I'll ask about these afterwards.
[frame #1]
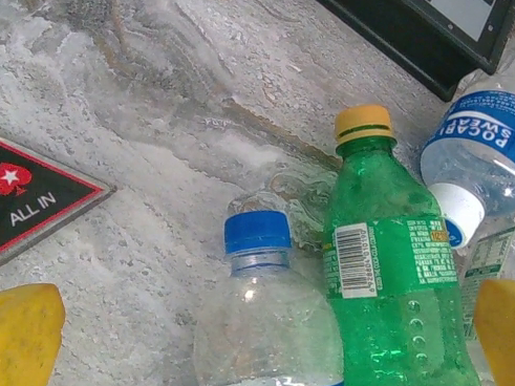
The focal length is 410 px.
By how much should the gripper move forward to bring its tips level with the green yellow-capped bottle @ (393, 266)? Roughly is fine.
Estimated 7 cm.
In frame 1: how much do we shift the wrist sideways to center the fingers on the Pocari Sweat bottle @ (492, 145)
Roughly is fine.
Close to 12 cm right.
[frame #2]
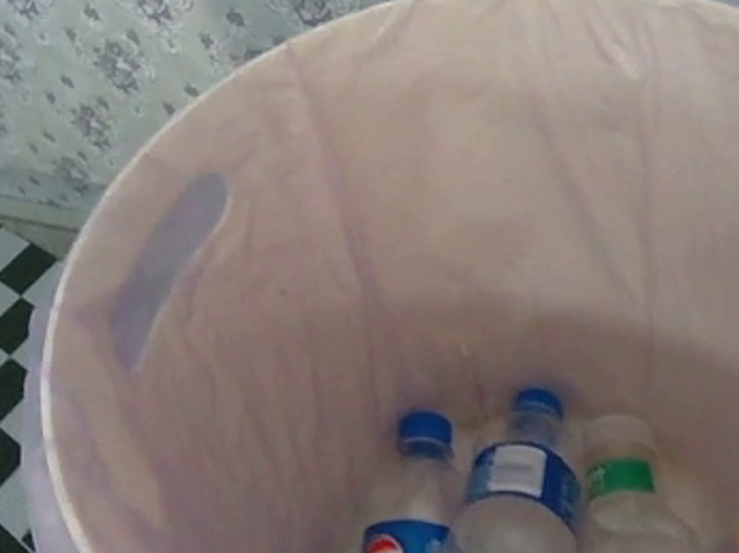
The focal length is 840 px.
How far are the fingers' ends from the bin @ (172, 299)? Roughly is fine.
Roughly 23 cm.
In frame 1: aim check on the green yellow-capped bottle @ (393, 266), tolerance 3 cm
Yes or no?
No
